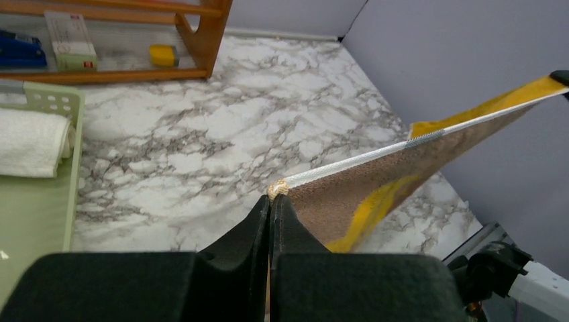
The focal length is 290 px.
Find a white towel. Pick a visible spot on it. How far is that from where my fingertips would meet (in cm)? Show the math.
Where the fingertips would meet: pixel (272, 200), depth ≈ 14.9 cm
White towel: pixel (36, 133), depth ≈ 35.4 cm
Ahead = object depth − fingertip depth = 35.4 − 14.9 = 20.5 cm
Right of the fingertips ≈ -30.1 cm
Down from the fingertips ≈ -5.6 cm
Distance = √(ahead² + right² + down²) = √(20.5² + (-30.1)² + (-5.6)²) = 36.8 cm
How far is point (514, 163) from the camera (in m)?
0.710
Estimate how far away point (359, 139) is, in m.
0.732
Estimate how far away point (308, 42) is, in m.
0.899
